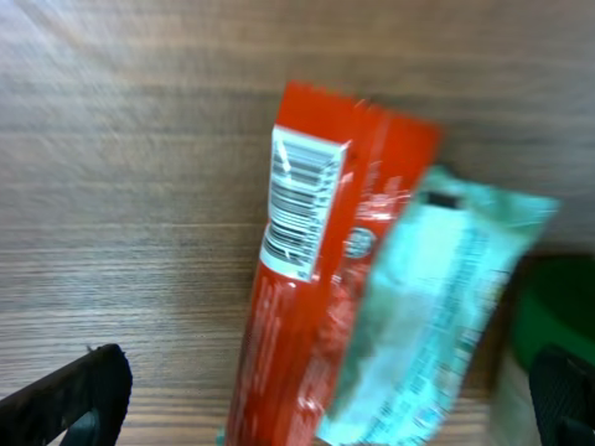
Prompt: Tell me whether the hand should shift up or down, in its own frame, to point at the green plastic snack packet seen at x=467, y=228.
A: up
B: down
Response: A

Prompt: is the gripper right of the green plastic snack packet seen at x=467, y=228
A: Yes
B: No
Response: B

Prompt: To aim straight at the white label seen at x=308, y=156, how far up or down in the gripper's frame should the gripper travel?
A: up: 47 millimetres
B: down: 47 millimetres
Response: A

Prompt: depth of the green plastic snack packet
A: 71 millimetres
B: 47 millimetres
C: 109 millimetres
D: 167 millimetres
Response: C

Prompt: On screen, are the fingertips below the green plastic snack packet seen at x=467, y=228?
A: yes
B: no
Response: A

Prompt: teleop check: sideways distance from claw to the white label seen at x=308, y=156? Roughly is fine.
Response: Left: 4 millimetres.

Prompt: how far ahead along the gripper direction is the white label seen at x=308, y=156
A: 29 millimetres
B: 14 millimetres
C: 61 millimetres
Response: B

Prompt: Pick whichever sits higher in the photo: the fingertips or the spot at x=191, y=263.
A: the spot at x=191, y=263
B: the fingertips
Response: A

